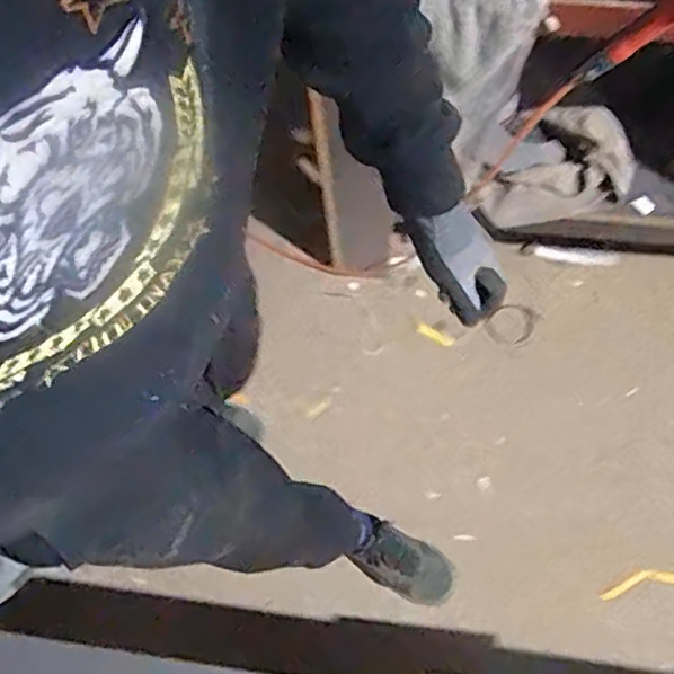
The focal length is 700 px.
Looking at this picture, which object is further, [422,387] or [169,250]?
[422,387]

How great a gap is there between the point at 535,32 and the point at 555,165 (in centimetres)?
41.3

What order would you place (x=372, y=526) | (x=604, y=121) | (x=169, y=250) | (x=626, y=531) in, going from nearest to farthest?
1. (x=169, y=250)
2. (x=604, y=121)
3. (x=372, y=526)
4. (x=626, y=531)

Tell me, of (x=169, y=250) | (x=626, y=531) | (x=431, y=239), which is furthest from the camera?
(x=626, y=531)

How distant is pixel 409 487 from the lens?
1.460m

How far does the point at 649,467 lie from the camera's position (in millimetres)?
1507

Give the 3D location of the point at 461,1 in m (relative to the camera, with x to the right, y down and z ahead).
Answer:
(0.139, -0.375, 0.785)

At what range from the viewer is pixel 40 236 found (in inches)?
10.86

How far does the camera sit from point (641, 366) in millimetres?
1538

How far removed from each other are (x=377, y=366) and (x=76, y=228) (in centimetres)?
124.8

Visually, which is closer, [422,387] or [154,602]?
[154,602]

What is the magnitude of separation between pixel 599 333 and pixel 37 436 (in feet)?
4.298

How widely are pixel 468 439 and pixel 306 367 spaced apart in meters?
0.377

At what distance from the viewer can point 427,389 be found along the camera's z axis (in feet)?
4.977

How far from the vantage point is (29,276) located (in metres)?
0.282

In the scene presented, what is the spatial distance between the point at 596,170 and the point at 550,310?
1.426 ft

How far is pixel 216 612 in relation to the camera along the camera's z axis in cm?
137.8

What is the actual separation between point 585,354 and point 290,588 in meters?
0.806

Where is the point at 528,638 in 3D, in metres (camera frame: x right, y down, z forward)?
(0.372, 0.587, 1.368)

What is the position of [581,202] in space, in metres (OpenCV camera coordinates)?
(0.411, -0.227, 1.183)

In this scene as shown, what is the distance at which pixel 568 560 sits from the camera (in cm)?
144.2

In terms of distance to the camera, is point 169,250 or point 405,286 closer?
point 169,250

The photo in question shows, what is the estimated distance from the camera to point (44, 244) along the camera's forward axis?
28.2 cm
